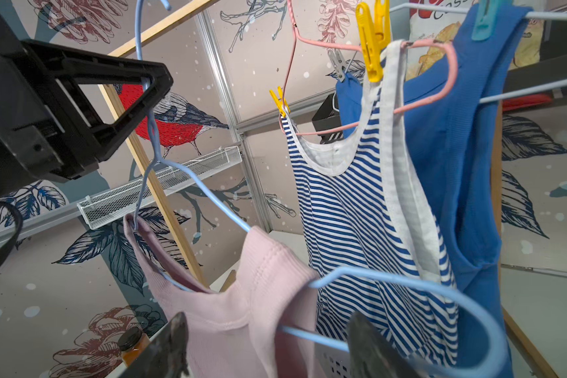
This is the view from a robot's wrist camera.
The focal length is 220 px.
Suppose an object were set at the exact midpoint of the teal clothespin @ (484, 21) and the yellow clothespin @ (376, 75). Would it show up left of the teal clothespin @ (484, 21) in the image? yes
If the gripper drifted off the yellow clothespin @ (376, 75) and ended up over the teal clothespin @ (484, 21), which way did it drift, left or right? right
